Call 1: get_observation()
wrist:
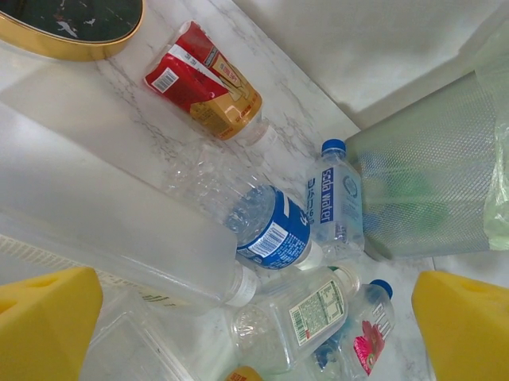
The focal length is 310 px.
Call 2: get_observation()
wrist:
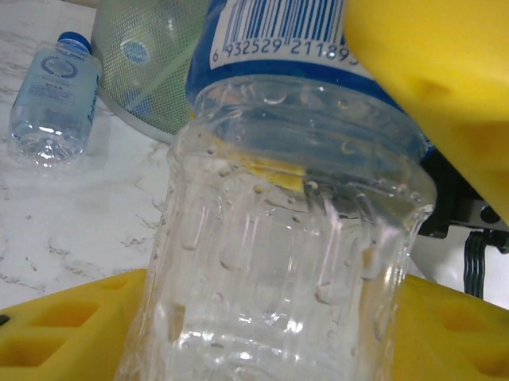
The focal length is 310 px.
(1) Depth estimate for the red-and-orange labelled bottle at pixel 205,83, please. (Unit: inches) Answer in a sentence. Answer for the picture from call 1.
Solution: The distance from the camera to the red-and-orange labelled bottle at pixel 205,83 is 9.9in.
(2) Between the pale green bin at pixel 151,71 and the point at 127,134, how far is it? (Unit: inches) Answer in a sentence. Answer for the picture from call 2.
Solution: distance from the point at 127,134 to the pale green bin at pixel 151,71 is roughly 3.2in
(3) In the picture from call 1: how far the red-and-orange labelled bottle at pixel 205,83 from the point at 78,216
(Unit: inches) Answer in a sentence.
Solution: Measured point to point, the red-and-orange labelled bottle at pixel 205,83 and the point at 78,216 are 5.9in apart.
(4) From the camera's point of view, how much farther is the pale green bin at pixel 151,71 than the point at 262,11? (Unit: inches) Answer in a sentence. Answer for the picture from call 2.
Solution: The depth of the pale green bin at pixel 151,71 minus the depth of the point at 262,11 comes out to 9.6in.
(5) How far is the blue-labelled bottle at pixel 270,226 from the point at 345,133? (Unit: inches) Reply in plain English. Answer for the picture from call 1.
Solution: Straight-line distance, the blue-labelled bottle at pixel 270,226 to the point at 345,133: 15.0in.
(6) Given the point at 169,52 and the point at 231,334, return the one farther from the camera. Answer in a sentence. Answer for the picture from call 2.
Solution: Between the point at 169,52 and the point at 231,334, the greater distance from the camera belongs to the point at 169,52.
